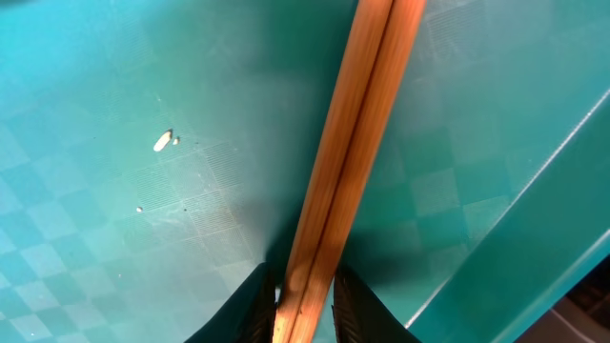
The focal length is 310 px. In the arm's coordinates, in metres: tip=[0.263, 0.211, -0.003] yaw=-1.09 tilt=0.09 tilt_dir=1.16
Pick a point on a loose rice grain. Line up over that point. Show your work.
Loose rice grain: at (164, 143)
Where the gripper would land: (301, 283)
Offset right in the picture ≈ -0.037 m
Offset up in the picture ≈ 0.043 m
Picture right, in the arm's axes = (cos(yaw), sin(yaw)) = (cos(-1.09), sin(-1.09)) = (0.462, -0.887)
Picture up, in the arm's axes = (-sin(yaw), cos(yaw)) = (0.887, 0.462)
Move = offset right × picture right + offset up × picture up = -0.037 × (0.462, -0.887) + 0.043 × (0.887, 0.462) = (0.021, 0.053) m
Goal = tip + move = (0.263, 0.211) + (0.021, 0.053) = (0.284, 0.264) m
Distance to move = √(0.021² + 0.053²) = 0.057 m
Lined up to begin with (within 0.02 m)? 0.057 ≥ 0.02, so no
